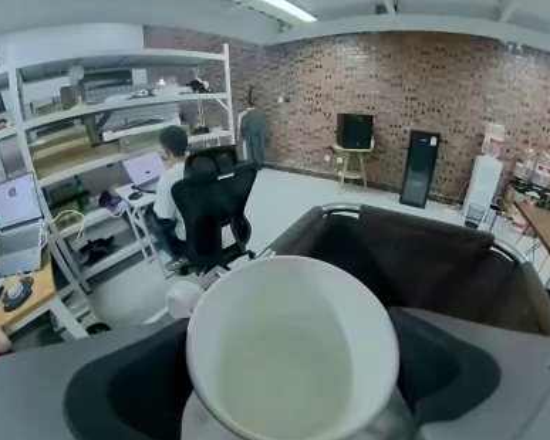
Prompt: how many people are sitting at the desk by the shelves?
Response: just one

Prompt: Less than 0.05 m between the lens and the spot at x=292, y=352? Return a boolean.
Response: false

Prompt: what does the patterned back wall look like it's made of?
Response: it looks like it's made of brick.

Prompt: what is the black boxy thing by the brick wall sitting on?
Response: it's sitting on a small stand with light wooden legs.

